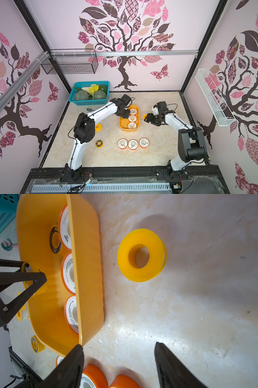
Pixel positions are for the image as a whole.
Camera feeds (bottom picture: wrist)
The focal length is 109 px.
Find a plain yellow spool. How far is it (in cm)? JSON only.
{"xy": [123, 265], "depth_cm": 14.3}
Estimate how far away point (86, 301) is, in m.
0.155
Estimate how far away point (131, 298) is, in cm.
17.3
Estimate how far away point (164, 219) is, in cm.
13.4
